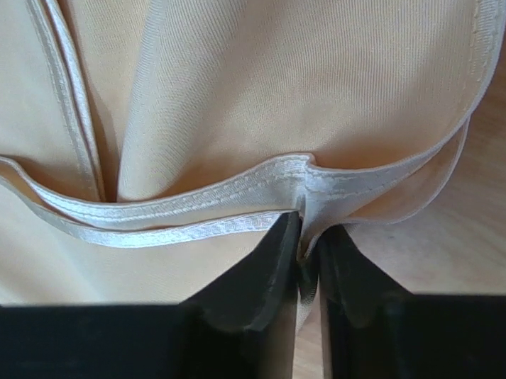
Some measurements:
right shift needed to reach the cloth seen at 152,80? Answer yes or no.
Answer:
no
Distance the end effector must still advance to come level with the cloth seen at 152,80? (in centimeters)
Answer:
roughly 2.5 centimeters
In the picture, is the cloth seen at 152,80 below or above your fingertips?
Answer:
above
